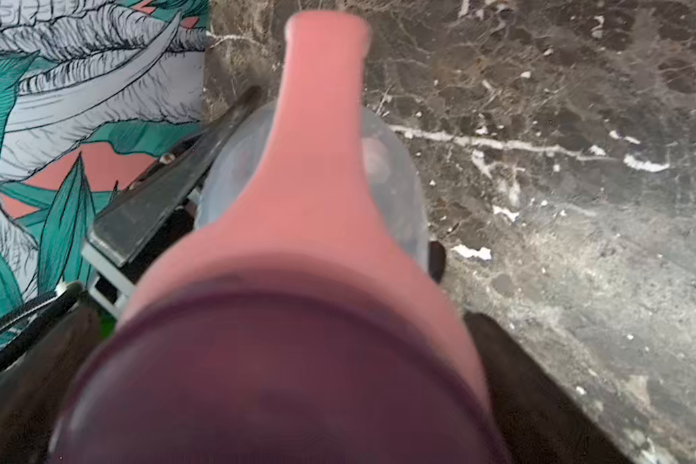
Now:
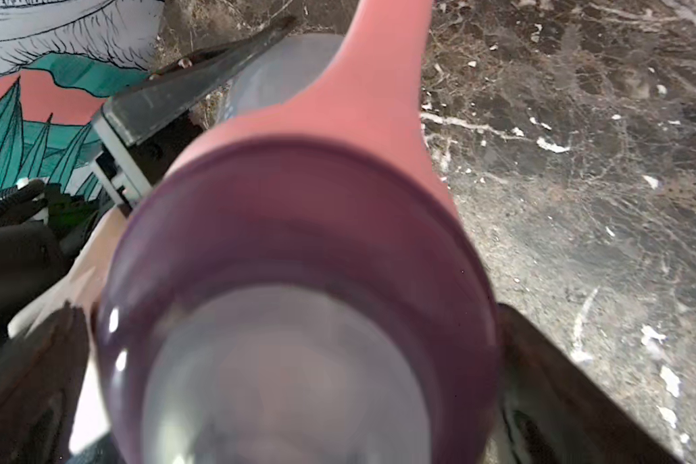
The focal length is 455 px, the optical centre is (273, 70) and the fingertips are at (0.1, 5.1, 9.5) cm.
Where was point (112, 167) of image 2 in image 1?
[111, 289]
